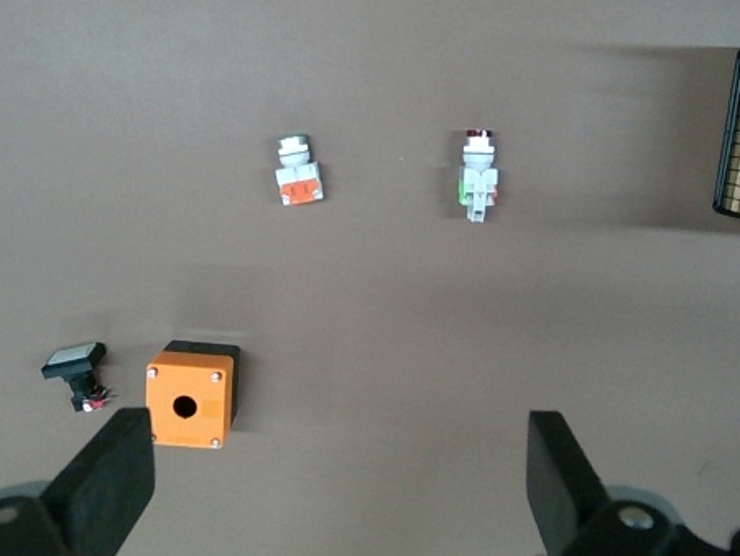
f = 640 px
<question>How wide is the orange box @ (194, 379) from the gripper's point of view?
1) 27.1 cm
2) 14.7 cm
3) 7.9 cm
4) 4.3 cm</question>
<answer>3</answer>
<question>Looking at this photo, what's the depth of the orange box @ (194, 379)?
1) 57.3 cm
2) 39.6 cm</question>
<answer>1</answer>
